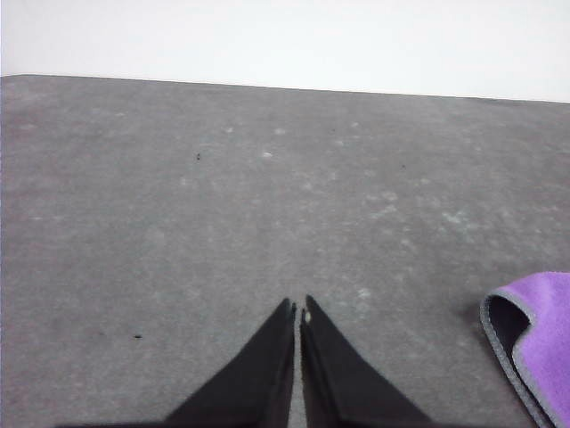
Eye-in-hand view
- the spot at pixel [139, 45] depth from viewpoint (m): 0.645
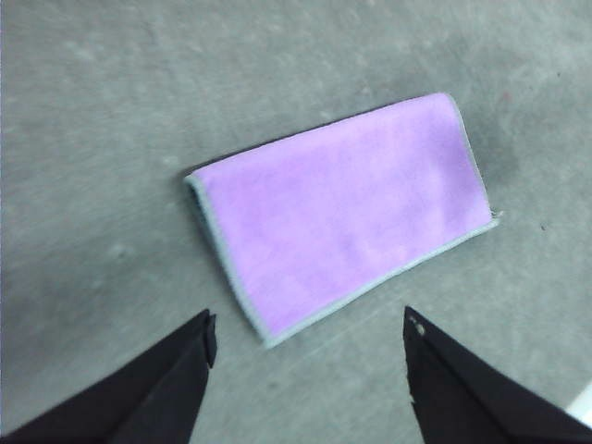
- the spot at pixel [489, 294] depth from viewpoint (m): 0.350
